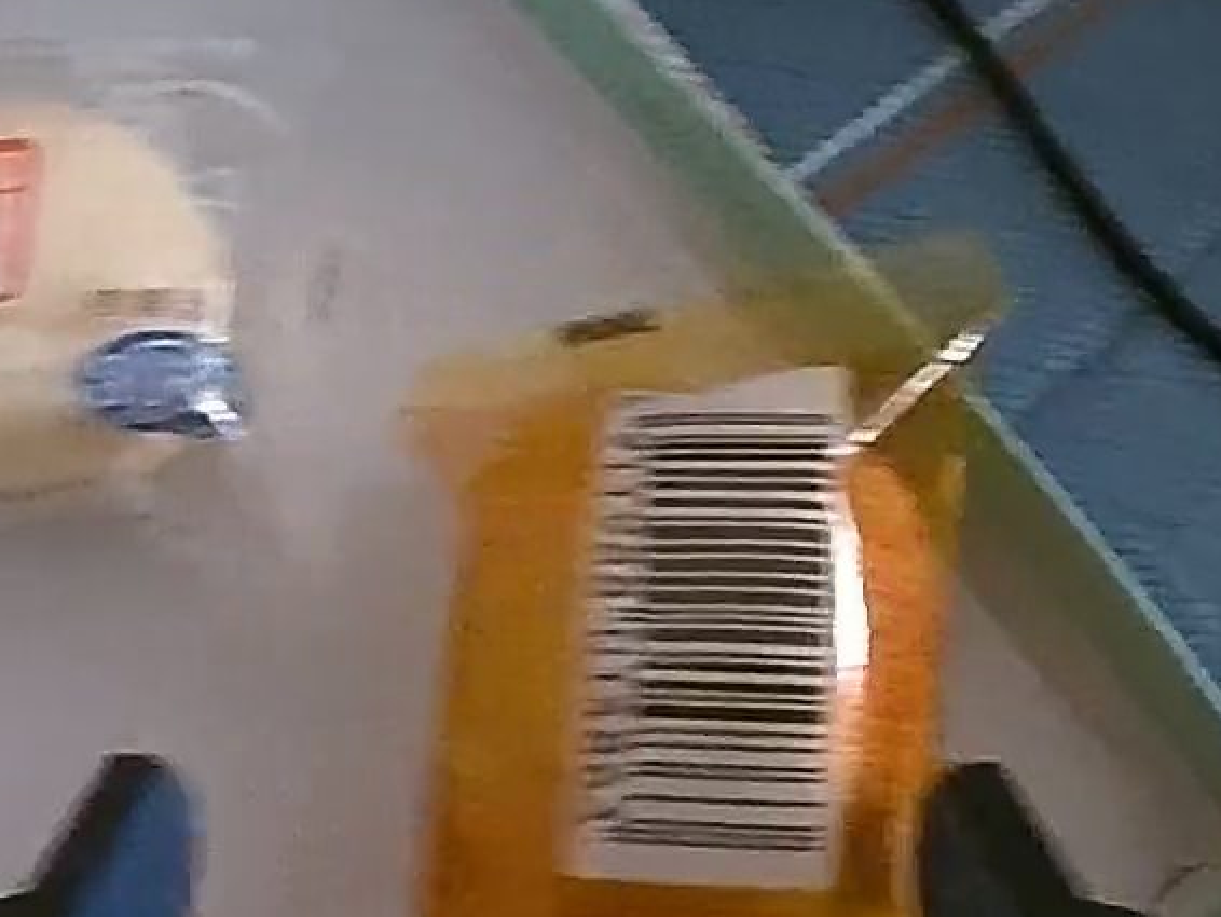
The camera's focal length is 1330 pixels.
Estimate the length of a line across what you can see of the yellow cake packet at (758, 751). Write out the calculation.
Real size: about 4.7 cm
Edge pixels: (439, 735), (934, 761)
Size in the image = sqrt((934 - 439)^2 + (761 - 735)^2) = 496 px
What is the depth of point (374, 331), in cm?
18.3
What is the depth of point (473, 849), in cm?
12.0
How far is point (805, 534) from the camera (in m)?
0.123
